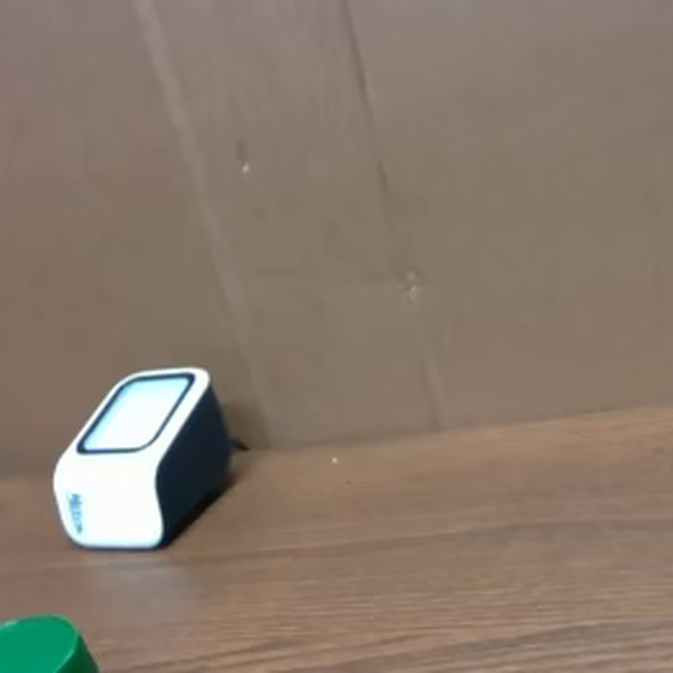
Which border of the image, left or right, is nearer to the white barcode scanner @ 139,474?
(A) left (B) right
A
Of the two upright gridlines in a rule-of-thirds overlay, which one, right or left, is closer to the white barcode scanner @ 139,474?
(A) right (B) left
B
